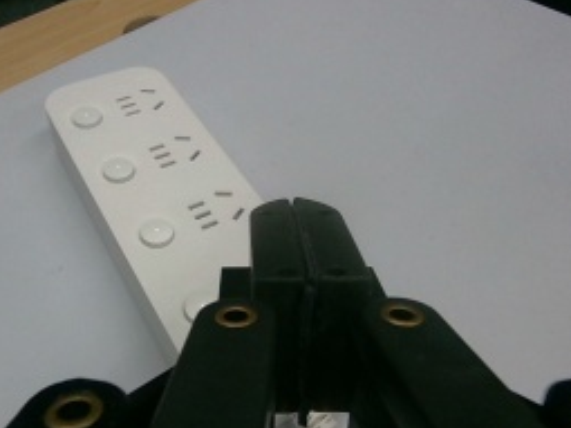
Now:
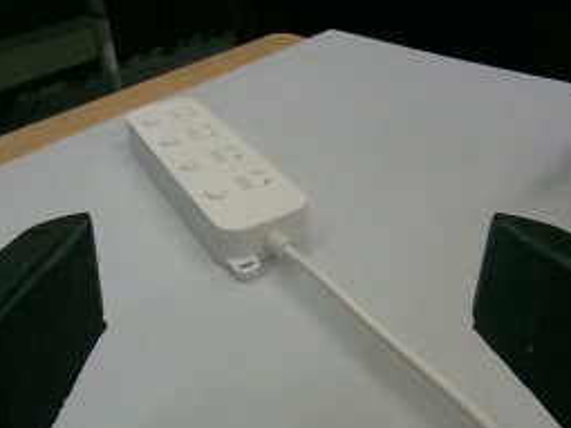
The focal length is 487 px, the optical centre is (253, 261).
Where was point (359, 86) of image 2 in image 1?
[397, 41]
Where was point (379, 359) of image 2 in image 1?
out of view
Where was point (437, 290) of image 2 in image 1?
out of view
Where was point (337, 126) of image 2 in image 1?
[372, 121]
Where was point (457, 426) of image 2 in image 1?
out of view
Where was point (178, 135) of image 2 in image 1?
[133, 155]
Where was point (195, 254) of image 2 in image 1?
hidden
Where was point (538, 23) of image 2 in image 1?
out of view
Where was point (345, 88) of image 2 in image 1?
[378, 43]
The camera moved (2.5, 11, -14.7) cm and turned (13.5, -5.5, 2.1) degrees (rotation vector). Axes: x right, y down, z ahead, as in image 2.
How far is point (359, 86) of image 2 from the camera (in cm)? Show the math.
In image 1: (397, 41)
Lens distortion: small
Corrected for the turn = (397, 41) rotated by (-13.5, 5.5, -2.1) degrees = (431, 158)
Parallax in x = 431 − 359 = 72 px
Pixels from centre = 431 − 253 = 178 px
Depth = (focal length × move right − pixels from centre × move ahead) ÷ parallax = (487 × 2.5 − 178 × (-14.7)) ÷ 72 = (1217.5 − (-2616.6)) ÷ 72 = 3834.1 ÷ 72 = 53.3 cm
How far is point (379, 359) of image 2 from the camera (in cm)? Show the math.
In image 1: out of view, so can't triangulate
Depth ≈ 25.8 cm
